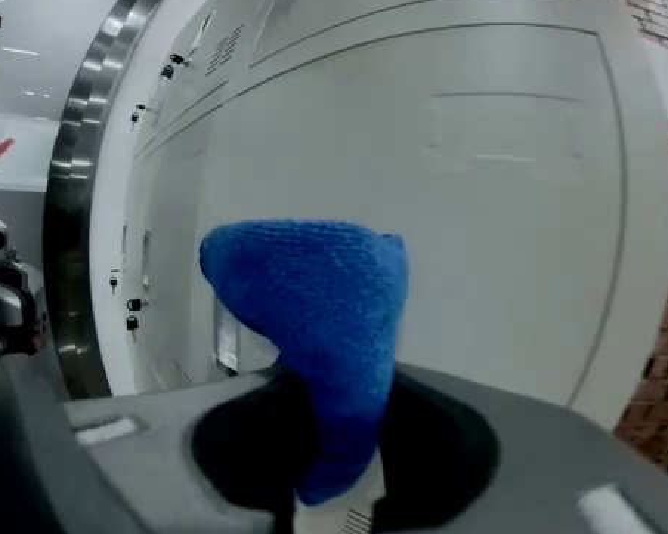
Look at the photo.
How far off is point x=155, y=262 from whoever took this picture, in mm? About 298 millimetres
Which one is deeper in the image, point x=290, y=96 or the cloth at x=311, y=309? Point x=290, y=96
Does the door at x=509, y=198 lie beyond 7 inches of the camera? No
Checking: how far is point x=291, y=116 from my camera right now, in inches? About 5.4 inches
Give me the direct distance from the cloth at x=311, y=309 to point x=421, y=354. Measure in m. About 0.064 metres
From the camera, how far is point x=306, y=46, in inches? About 5.1 inches
